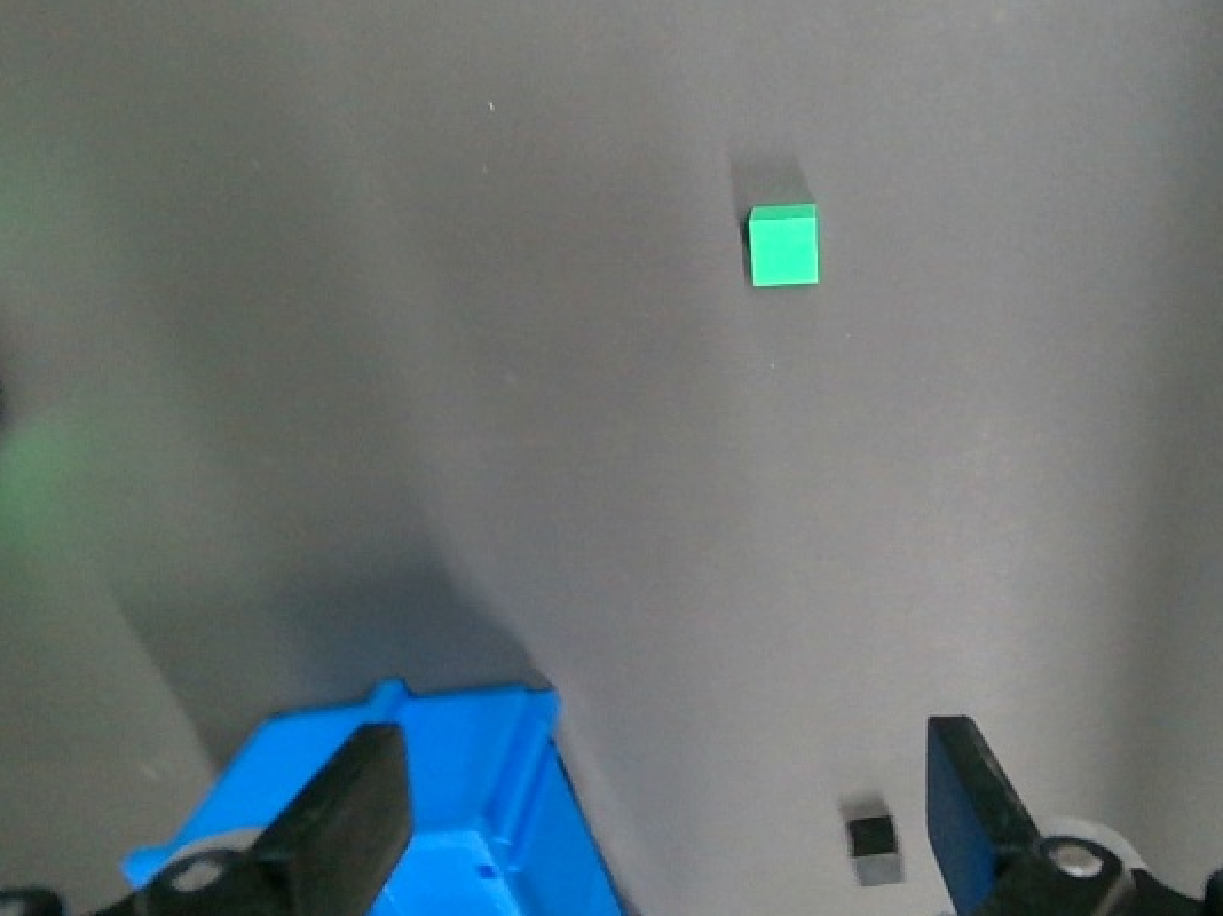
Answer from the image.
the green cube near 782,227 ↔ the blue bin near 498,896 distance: 432 millimeters.
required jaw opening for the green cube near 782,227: 36 millimeters.
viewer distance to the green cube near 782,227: 460 millimeters.
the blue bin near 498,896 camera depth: 540 millimeters.
